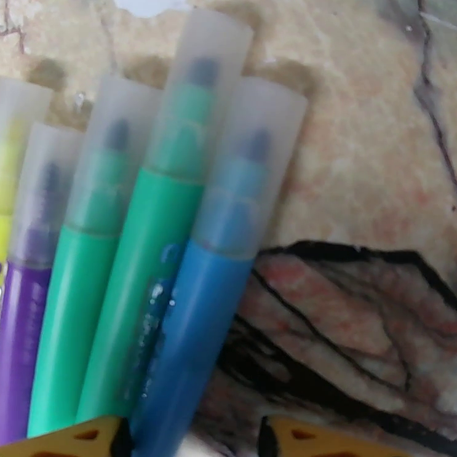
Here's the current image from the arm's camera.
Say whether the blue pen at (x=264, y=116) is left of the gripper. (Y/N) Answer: N
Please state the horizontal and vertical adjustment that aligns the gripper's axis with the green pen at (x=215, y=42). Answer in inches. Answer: Right by 0.1 in; up by 3.0 in
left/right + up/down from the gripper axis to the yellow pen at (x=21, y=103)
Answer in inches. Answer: Left by 1.9 in; up by 2.4 in
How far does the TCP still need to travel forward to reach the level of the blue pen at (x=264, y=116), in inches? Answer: 1.0 in
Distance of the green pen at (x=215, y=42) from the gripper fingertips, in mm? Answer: 82 mm
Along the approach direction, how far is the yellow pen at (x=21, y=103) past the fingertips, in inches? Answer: 1.7 in
